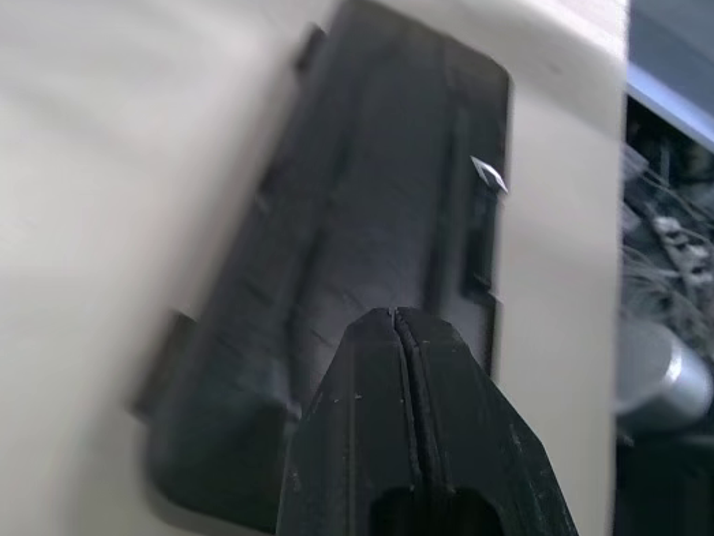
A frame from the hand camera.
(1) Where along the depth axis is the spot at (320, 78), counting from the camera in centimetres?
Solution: The camera is 18.2 centimetres from the spot at (320, 78).
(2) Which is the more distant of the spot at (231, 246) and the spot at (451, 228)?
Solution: The spot at (451, 228) lies farther out.
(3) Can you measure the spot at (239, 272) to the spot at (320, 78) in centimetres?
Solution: I get 8.3 centimetres.
